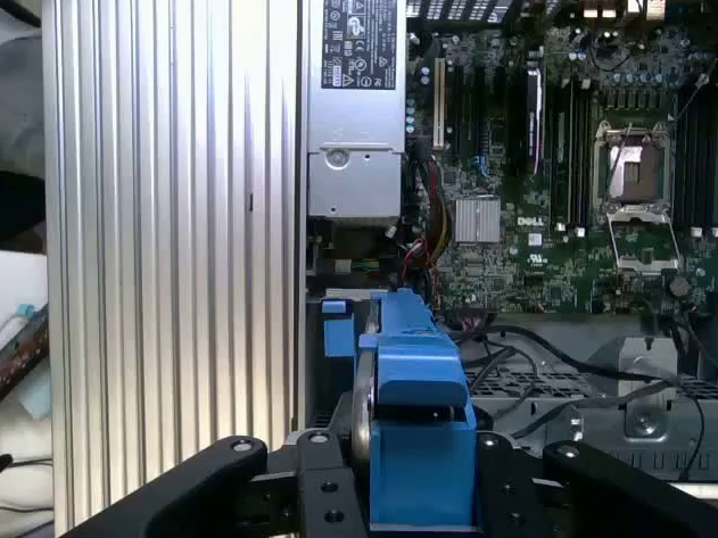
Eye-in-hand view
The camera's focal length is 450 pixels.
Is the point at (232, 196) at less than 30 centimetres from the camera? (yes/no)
no
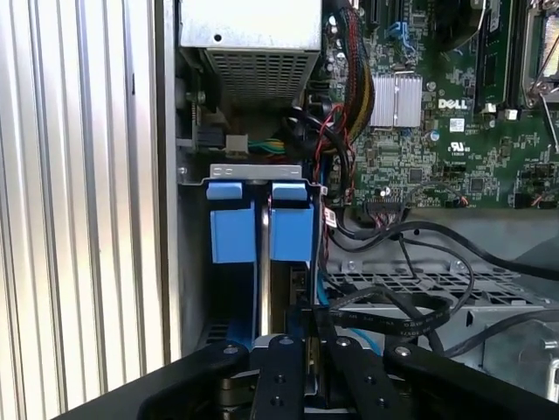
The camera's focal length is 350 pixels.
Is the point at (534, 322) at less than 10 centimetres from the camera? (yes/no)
no
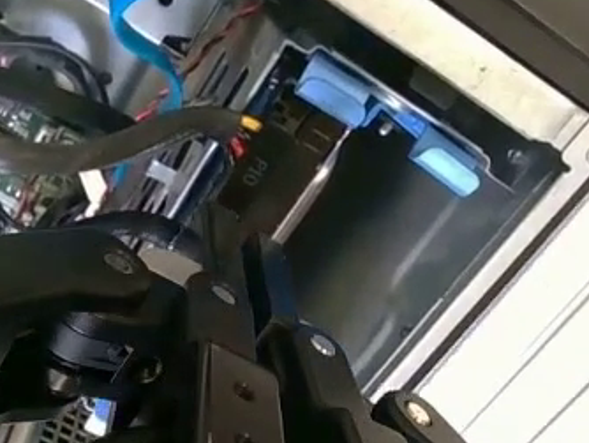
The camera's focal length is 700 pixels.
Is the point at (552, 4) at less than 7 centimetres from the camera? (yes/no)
no
